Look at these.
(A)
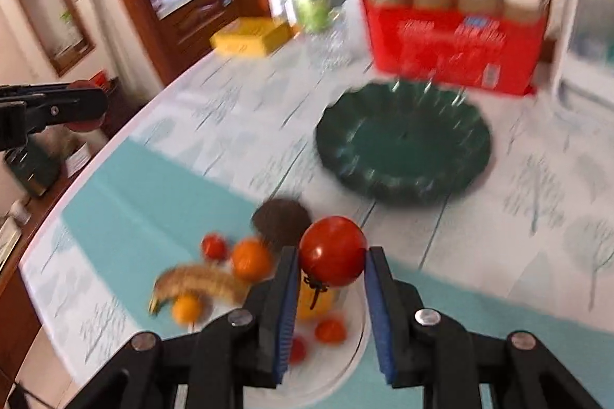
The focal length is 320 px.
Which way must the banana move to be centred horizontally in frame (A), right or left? right
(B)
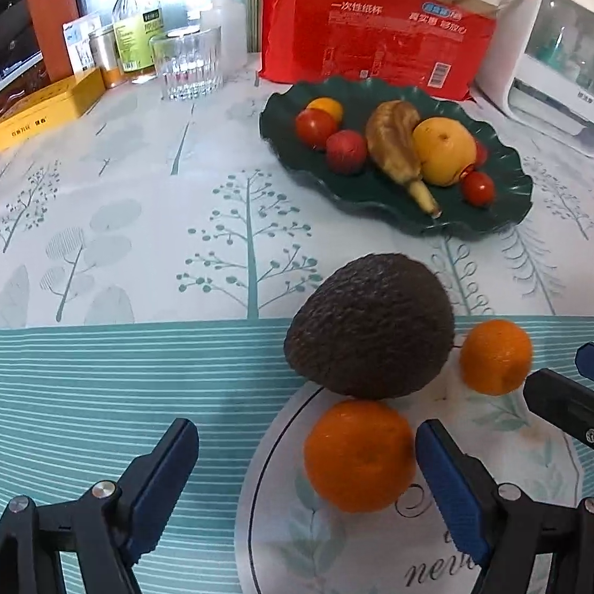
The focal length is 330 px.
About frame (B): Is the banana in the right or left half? right
